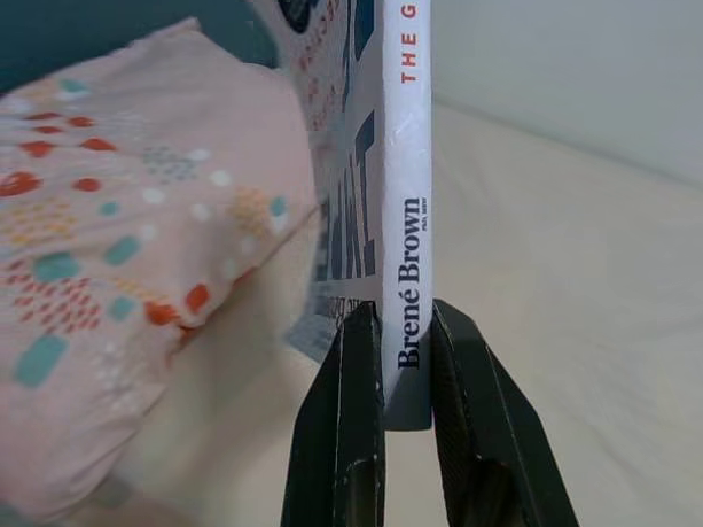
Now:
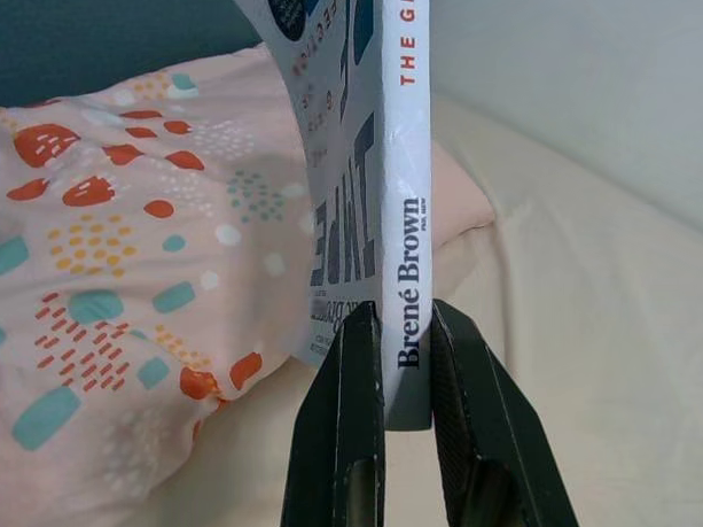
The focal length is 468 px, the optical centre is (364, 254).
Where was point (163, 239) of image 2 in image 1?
[99, 207]
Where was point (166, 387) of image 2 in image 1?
[135, 319]
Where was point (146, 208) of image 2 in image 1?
[75, 186]
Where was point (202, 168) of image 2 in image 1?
[114, 148]
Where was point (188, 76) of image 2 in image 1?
[74, 80]
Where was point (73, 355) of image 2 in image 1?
[49, 307]
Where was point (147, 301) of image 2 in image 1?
[99, 257]
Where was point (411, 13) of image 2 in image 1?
moved
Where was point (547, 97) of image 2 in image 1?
hidden
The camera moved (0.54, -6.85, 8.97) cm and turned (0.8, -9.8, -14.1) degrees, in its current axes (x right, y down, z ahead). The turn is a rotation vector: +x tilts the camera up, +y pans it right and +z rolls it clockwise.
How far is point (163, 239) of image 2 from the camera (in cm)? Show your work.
In image 1: (99, 207)
Lens distortion: small
With the camera's turn undone = (99, 207) rotated by (-0.8, 9.8, 14.1) degrees = (213, 168)
Shift in y = 168 - 239 = -71 px
Pixels from centre = 168 - 254 = -86 px
Depth = (focal length * move down - pixels from centre * move ahead) / shift = (468 * (-6.85) - (-86) * 8.97) / (-71) = (-3205.8 - (-771.42)) / (-71) = -2434.38 / (-71) = 34.3 cm
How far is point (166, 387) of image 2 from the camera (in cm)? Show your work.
In image 1: (135, 319)
Lens distortion: small
With the camera's turn undone = (135, 319) rotated by (-0.8, 9.8, 14.1) degrees = (218, 276)
Shift in y = 276 - 387 = -111 px
Pixels from centre = 276 - 254 = 22 px
Depth = (focal length * move down - pixels from centre * move ahead) / shift = (468 * (-6.85) - 22 * 8.97) / (-111) = (-3205.8 - 197.34) / (-111) = -3403.14 / (-111) = 30.7 cm
